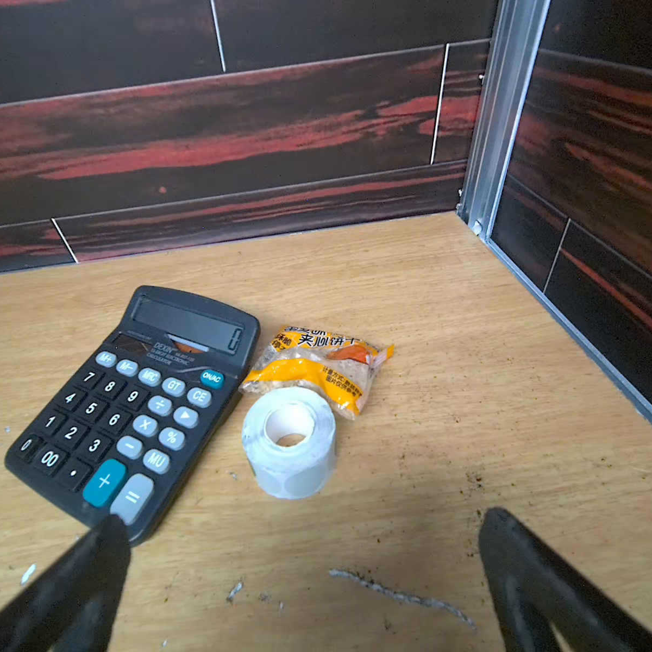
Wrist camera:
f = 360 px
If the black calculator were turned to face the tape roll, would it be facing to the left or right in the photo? Right.
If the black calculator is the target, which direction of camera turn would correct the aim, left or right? Left.
